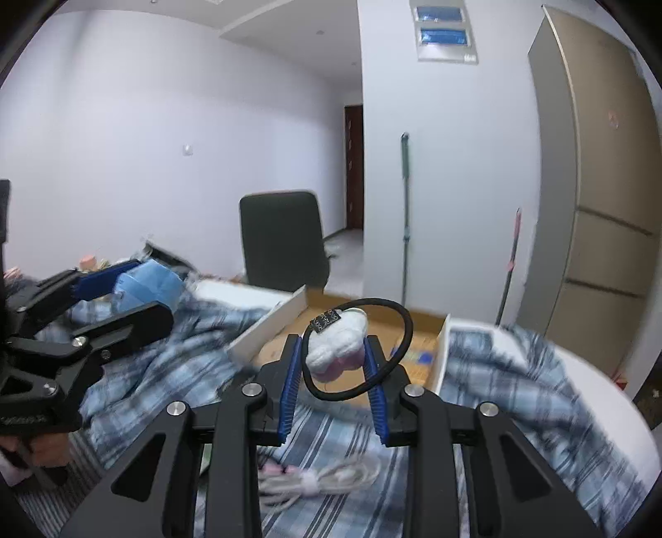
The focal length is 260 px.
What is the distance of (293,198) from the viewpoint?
1.024 meters

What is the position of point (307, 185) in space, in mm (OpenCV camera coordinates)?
(-285, -1174, 3122)

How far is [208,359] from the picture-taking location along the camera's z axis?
1.048 ft

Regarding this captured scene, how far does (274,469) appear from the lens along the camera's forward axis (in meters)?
0.178

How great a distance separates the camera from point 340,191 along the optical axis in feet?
13.111

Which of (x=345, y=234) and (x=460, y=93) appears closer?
(x=460, y=93)

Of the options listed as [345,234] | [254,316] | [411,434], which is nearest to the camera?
[411,434]

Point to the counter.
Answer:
(596, 381)

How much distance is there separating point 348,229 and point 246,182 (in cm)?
243.1

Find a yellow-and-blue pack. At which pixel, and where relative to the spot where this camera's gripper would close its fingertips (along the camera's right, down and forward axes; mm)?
(422,360), offset (113, 67, 157)

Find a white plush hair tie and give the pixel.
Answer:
(337, 348)

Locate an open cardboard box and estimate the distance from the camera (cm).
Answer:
(281, 319), 38.4 cm

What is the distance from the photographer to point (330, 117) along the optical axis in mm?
3283

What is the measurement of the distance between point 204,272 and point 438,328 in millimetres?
2003

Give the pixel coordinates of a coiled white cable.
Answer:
[319,482]

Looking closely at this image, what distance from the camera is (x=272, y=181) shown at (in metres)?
2.517

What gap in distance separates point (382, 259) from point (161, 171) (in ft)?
5.269

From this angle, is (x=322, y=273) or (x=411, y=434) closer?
(x=411, y=434)

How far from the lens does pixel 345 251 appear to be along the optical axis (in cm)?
336.9

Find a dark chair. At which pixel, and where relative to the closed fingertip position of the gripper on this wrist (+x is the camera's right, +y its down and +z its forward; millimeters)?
(281,240), offset (-213, -195, 980)

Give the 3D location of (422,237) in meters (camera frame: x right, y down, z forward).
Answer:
(0.494, -0.209, 1.288)

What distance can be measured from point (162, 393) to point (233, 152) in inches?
86.65

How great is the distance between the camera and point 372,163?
127.1 centimetres
